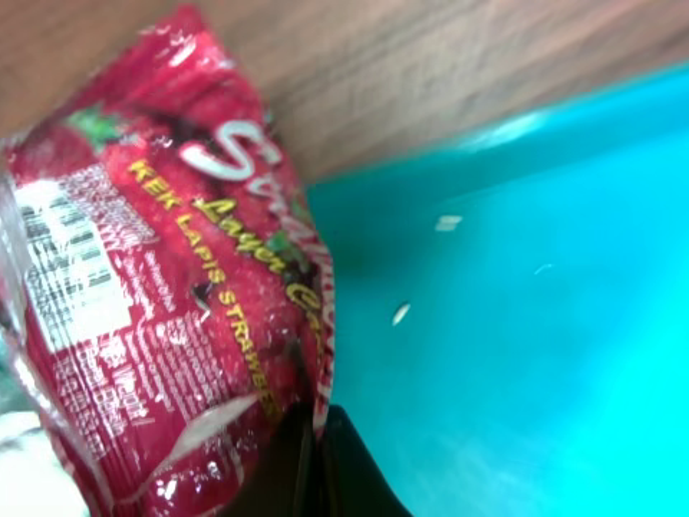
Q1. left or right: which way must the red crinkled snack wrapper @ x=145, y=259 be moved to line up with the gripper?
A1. right

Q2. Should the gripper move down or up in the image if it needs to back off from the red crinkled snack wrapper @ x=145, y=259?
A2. down

